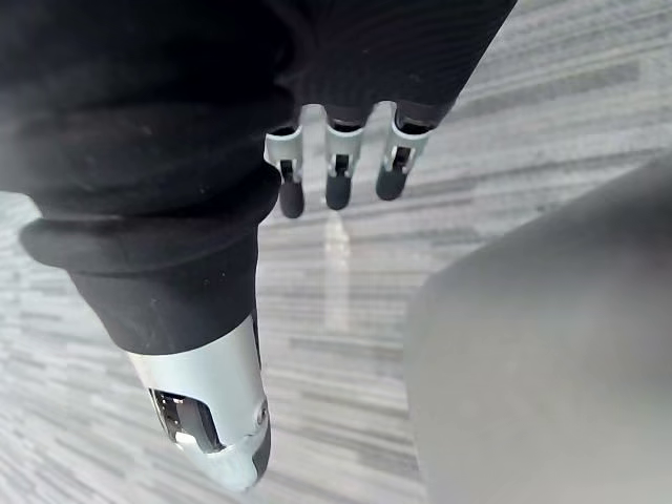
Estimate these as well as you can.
Question: So how far away from us is the surface at [395, 487] in this picture?
Answer: about 595mm

Question: 600mm: is the surface at [70, 475] farther than that from the camera? Return a boolean.
Answer: true

Question: What distance is the surface at [651, 46] from the camera at?
Answer: about 431mm

Question: Estimate the distance from the camera to the surface at [58, 468].
Answer: about 1218mm

